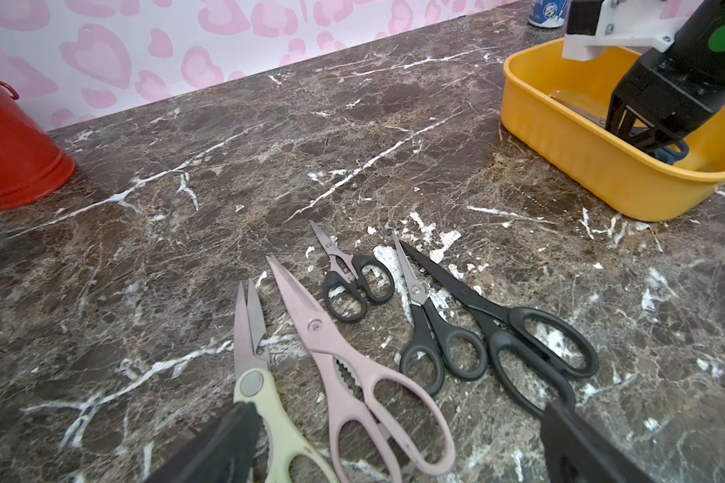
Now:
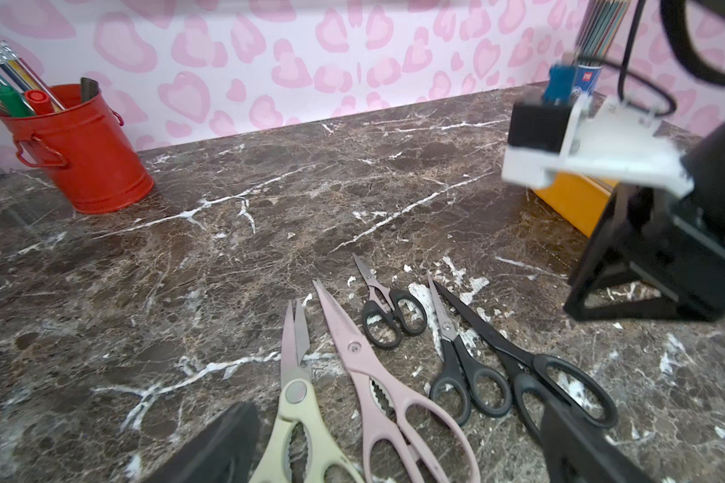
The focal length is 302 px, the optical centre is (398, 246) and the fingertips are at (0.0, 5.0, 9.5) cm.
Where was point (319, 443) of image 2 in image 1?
[280, 435]
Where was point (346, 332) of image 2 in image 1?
[305, 310]
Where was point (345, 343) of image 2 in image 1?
[305, 322]
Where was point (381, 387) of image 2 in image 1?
[346, 365]
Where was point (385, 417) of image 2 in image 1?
[352, 397]
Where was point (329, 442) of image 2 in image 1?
[291, 433]
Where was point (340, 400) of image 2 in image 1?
[304, 384]
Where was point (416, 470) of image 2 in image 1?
[388, 449]
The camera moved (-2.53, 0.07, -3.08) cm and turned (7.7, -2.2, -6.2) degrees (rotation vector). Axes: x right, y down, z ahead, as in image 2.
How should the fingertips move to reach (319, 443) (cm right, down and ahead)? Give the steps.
Match in image 1: (280, 435)
Lens distortion: small
Corrected for the turn = (280, 435) rotated by (-7.7, 2.2, 6.2) degrees = (259, 478)
Shift in x = 259 - 319 = -60 px
Pixels from centre = 259 - 398 = -139 px
Depth = (focal length * move right - pixels from centre * move ahead) / shift = (302 * (-2.53) - (-139) * (-3.08)) / (-60) = (-764.06 - 428.12) / (-60) = -1192.18 / (-60) = 19.9 cm
Right of the camera ~ -5.1 cm
Down from the camera ~ 12.2 cm
From the fingertips = (right, down, depth) - fingertips = (-5.1, 12.2, 19.9) - (0.0, 5.0, 9.5) = (-5.1, 7.2, 10.4) cm
Is that point where the fingertips would close? no
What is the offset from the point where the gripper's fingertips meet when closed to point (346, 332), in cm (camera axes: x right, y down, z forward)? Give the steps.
Match in image 1: (305, 310)
Lens distortion: small
Corrected for the turn = (305, 310) rotated by (-7.7, 2.2, 6.2) degrees = (306, 343)
Shift in x = 306 - 346 = -40 px
Pixels from centre = 306 - 398 = -92 px
Depth = (focal length * move right - pixels from centre * move ahead) / shift = (302 * (-2.53) - (-92) * (-3.08)) / (-40) = (-764.06 - 283.36) / (-40) = -1047.42 / (-40) = 26.2 cm
Right of the camera ~ -4.5 cm
Down from the camera ~ 7.0 cm
From the fingertips = (right, down, depth) - fingertips = (-4.5, 7.0, 26.2) - (0.0, 5.0, 9.5) = (-4.5, 2.0, 16.7) cm
Is that point where the fingertips would close? no
